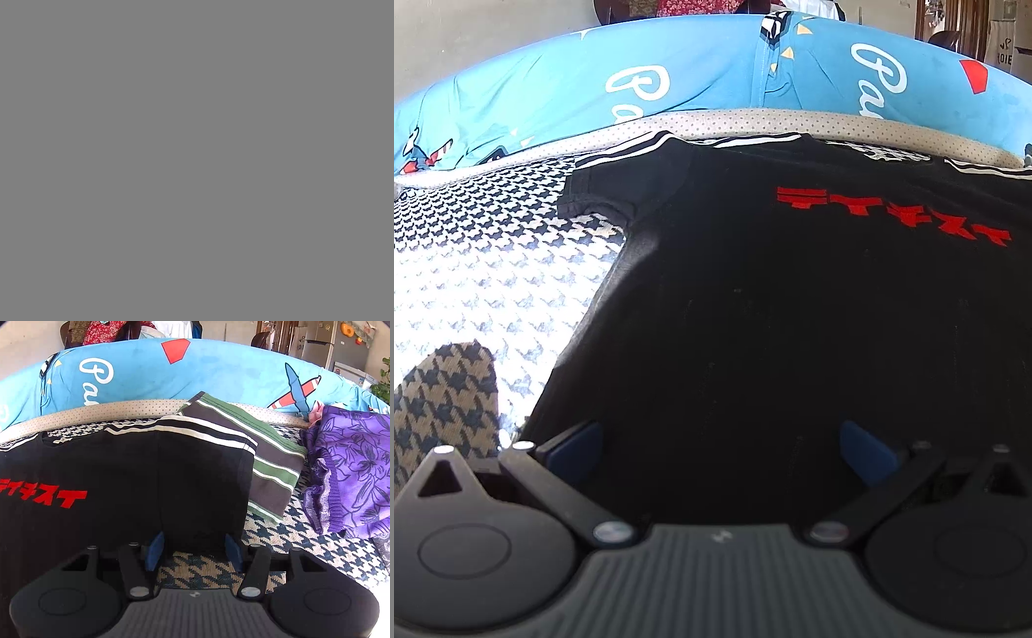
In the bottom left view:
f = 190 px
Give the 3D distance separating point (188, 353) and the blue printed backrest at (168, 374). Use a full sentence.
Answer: Between point (188, 353) and the blue printed backrest at (168, 374), the distance is 0.06 meters.
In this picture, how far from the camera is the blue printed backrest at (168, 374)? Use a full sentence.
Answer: From the viewpoint of this photo, the blue printed backrest at (168, 374) is 0.34 meters away.
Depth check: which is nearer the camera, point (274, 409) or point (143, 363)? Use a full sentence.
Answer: Comparing point (274, 409) with point (143, 363), the nearer to the camera is point (143, 363).
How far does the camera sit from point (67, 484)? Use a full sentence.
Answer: Relative to the camera, point (67, 484) sits at a depth of 0.21 meters.
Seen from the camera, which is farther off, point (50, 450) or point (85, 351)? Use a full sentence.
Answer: Ranking point (50, 450) and point (85, 351) by depth, the farther comes out as point (85, 351).
